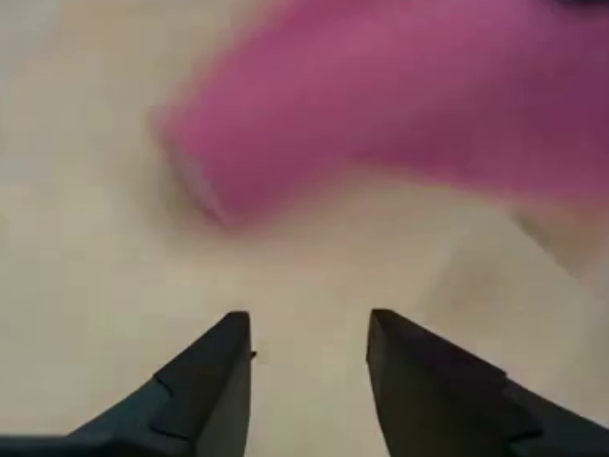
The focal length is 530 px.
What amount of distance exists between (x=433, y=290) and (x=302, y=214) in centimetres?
4.9

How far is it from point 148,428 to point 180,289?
8.6cm

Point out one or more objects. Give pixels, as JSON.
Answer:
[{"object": "long pink fabric bandage", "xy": [436, 88]}]

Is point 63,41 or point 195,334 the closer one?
point 195,334

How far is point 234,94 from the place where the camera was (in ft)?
0.582

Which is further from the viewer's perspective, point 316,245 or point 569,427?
point 316,245

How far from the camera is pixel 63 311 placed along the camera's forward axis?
0.127 meters

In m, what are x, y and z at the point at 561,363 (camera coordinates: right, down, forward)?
(0.084, 0.045, 0.180)

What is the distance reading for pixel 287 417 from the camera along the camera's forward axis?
0.452 ft

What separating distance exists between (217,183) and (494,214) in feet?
0.339

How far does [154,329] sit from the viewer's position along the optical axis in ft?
0.441

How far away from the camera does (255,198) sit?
0.164m

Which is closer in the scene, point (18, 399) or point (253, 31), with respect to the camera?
point (18, 399)

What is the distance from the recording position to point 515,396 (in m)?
0.069

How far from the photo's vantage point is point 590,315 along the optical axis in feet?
0.638

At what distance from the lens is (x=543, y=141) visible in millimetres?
218

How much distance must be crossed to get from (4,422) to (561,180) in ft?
0.688

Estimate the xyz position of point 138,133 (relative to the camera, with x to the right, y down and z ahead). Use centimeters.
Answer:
(-5.2, -2.9, 15.8)
